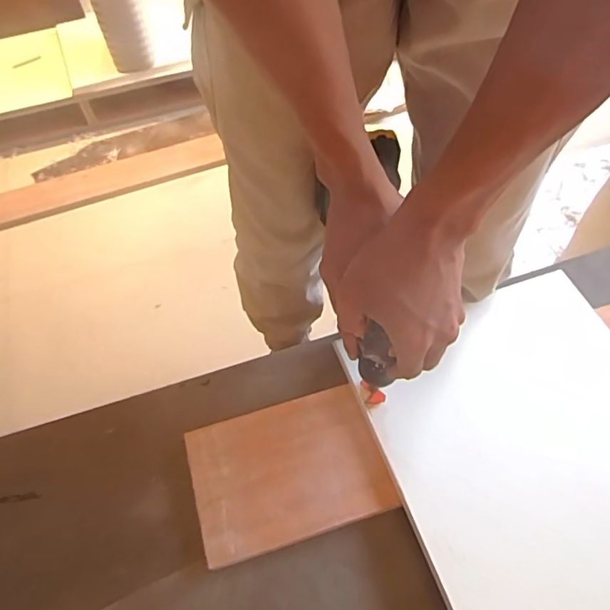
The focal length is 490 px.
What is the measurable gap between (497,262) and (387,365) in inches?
7.66

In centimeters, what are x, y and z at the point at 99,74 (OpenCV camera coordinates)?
(-64.4, -72.2, 154.6)

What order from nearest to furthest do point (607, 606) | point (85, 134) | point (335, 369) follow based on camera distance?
1. point (607, 606)
2. point (335, 369)
3. point (85, 134)

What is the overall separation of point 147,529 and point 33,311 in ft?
2.456

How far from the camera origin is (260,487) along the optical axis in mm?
535

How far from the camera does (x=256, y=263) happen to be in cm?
59.6

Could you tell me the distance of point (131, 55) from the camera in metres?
1.264

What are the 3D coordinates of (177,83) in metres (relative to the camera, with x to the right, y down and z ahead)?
(-0.368, -0.639, 1.420)

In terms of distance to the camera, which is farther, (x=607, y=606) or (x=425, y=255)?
(x=607, y=606)

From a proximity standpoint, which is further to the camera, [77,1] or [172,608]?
[77,1]

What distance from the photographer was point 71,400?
1.029 meters

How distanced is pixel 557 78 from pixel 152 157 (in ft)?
3.942

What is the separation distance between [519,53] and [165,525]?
0.532 metres

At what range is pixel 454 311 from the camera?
1.199 feet

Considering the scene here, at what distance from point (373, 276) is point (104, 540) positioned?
0.417 metres

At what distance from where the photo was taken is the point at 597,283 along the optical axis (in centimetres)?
67.5

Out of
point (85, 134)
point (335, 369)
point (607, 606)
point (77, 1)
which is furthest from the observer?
point (77, 1)

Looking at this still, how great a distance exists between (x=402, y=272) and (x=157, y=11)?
155.3 centimetres

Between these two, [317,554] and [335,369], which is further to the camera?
[335,369]

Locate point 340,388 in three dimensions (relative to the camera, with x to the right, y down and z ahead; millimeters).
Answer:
(44, 101, 602)

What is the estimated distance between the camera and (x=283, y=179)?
497mm

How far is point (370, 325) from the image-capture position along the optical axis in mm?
403

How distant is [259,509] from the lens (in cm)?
52.3
